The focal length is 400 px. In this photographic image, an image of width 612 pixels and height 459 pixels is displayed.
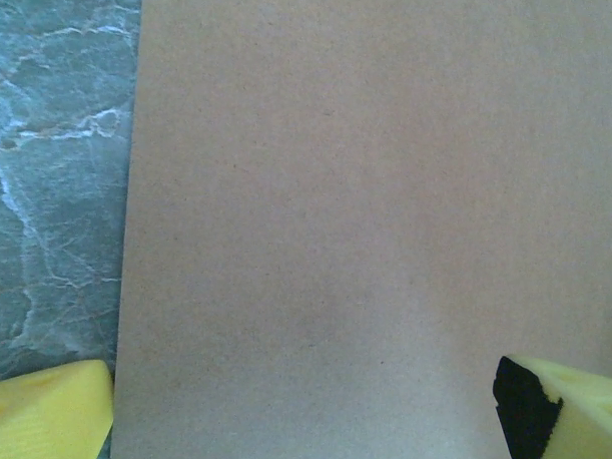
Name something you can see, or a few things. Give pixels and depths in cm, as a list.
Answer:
- board (365, 209): 11.8 cm

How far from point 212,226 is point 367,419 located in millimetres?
79

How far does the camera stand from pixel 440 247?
13.4 cm

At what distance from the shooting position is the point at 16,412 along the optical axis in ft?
0.217

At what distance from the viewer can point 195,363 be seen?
100 mm

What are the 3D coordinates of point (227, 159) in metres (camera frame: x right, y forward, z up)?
(-0.020, 0.100, 0.018)

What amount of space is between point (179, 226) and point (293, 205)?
0.031 metres

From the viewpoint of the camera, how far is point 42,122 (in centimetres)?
8.2

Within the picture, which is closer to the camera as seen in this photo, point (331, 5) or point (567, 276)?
point (331, 5)

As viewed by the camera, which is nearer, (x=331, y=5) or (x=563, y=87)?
(x=331, y=5)

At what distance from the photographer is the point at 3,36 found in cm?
7.9

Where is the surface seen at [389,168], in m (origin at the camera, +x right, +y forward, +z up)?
(0.025, 0.121, 0.019)

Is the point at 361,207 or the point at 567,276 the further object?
the point at 567,276

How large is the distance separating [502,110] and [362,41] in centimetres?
6.4

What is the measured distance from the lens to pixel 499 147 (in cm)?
14.4

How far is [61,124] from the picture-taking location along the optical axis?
84 millimetres

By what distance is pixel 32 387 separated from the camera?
7.5 cm
